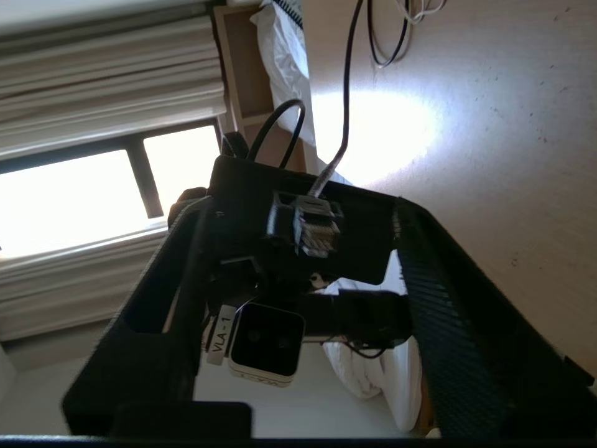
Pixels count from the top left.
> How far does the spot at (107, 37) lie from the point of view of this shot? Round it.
231 cm
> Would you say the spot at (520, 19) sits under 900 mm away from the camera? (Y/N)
Y
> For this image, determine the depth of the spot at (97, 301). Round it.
279 cm
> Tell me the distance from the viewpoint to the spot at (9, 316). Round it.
262 cm
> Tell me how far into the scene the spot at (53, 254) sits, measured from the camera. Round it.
262 cm
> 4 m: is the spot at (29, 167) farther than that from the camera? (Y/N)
N
